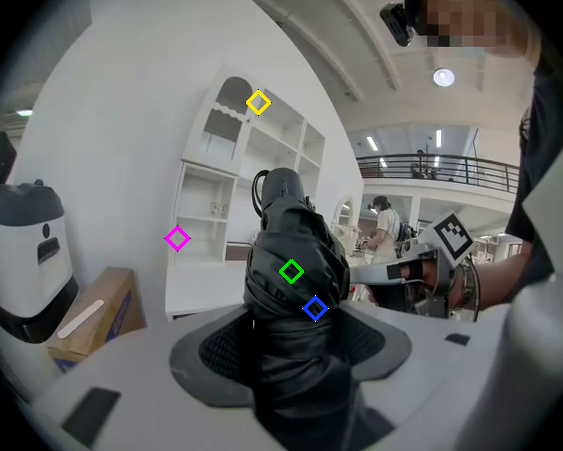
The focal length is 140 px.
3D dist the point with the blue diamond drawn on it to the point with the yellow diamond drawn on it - 41.0 inches
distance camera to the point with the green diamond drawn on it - 3.2 inches
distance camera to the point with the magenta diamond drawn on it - 31.1 inches
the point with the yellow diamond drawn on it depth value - 28.0 inches
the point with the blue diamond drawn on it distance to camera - 3.0 inches
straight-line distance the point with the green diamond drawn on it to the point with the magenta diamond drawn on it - 38.4 inches
